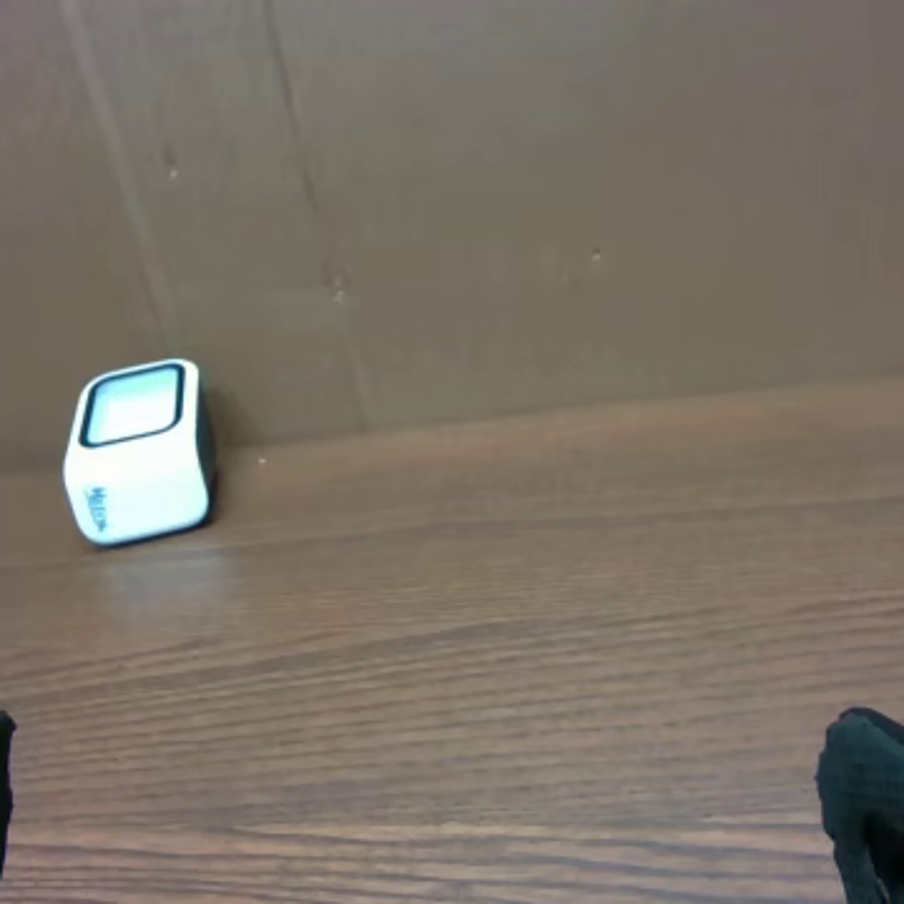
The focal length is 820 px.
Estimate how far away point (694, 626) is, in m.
0.381
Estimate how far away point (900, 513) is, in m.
0.431
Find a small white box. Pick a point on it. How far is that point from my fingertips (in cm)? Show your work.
Where the fingertips would meet: at (430, 748), depth ~ 9.5 cm
Small white box: at (144, 453), depth ~ 53.7 cm
Ahead = object depth - fingertip depth = 53.7 - 9.5 = 44.2 cm
Right of the fingertips ~ -19.0 cm
Down from the fingertips ~ -3.2 cm
Distance = sqrt(ahead**2 + right**2 + down**2) = sqrt(44.2**2 + (-19.0)**2 + (-3.2)**2) = 48.2 cm
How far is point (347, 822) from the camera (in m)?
0.317
